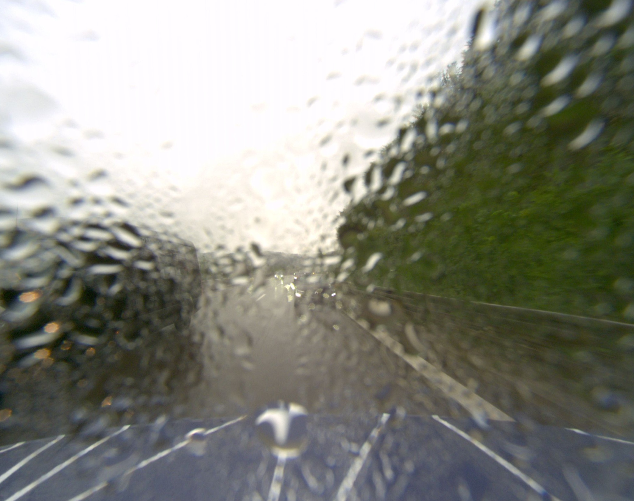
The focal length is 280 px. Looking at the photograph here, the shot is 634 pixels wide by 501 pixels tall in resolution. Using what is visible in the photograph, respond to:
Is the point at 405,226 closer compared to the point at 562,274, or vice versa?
the point at 562,274

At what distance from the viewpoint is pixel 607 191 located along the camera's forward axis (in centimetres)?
669

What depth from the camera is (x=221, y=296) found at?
1883cm

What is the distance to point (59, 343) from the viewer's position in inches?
123

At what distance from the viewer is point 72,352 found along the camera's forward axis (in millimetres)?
3321

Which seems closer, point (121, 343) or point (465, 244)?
point (121, 343)

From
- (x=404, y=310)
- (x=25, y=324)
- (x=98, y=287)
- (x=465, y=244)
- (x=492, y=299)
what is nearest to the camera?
(x=25, y=324)

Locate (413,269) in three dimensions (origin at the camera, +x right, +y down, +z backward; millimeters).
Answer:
(4680, 992, -14101)

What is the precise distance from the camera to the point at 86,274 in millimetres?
4117

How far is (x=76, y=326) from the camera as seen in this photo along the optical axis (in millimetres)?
3470

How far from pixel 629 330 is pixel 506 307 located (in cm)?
234

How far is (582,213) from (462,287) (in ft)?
11.2

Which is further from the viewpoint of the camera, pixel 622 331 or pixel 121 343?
pixel 622 331

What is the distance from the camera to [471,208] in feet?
34.2

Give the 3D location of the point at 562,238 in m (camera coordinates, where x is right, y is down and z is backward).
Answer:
(5.33, -0.22, -6.64)

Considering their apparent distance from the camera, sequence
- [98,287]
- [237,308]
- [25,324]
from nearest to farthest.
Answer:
[25,324] → [98,287] → [237,308]

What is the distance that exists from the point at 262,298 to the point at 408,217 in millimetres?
10451

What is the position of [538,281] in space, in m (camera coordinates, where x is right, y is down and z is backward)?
(4.57, 0.68, -6.18)

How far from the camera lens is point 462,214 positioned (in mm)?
10650

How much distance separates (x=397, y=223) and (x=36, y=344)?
1697 cm

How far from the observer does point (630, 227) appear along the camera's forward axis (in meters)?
5.10

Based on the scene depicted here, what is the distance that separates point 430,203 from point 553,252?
36.2ft

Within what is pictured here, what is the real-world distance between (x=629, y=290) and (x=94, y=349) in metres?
8.30
